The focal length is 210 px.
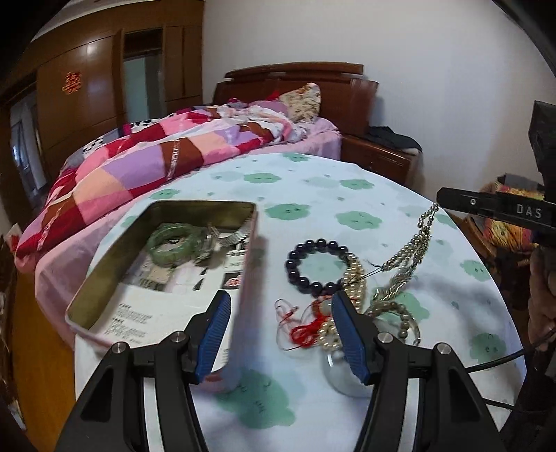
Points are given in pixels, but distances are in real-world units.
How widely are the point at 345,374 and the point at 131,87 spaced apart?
13.873ft

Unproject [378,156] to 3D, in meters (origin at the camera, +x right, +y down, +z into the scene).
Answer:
(0.663, -0.556, 1.255)

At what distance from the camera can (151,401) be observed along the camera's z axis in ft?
0.337

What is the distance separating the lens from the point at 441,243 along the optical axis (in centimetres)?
25.5

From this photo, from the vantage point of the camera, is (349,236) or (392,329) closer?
(392,329)

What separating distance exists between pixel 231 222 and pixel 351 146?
138.6cm

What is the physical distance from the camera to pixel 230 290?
0.199 m

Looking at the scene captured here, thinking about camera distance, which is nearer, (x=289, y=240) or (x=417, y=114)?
(x=289, y=240)

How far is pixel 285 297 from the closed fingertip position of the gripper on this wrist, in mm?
74

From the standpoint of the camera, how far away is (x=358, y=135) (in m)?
1.384

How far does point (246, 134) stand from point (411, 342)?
1.148 metres

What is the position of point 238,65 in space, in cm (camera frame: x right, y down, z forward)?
(-53.7, -221.6, 202.1)

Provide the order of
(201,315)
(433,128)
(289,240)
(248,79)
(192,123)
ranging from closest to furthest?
(201,315), (289,240), (192,123), (433,128), (248,79)

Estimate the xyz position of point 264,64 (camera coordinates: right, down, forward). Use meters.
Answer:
(-0.176, -1.964, 1.794)

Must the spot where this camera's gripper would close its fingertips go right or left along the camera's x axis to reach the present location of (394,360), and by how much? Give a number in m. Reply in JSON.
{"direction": "right", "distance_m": 0.040}

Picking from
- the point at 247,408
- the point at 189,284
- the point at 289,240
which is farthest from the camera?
the point at 289,240

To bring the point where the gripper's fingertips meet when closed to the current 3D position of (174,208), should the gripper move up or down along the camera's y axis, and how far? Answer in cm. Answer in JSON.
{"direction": "up", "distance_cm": 7.6}

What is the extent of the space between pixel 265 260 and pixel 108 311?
0.185m

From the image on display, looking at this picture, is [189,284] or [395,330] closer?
[395,330]

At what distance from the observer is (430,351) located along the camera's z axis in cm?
6.2

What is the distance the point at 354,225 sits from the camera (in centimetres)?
29.3

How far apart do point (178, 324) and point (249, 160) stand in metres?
0.393

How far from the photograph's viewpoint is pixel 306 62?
1427 millimetres

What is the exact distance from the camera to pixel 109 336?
132 mm

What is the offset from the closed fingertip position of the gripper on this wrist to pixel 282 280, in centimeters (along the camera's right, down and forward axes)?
(0.2, 0.7, 8.8)

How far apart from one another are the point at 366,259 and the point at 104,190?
0.814 metres

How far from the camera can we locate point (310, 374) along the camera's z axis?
0.141 meters
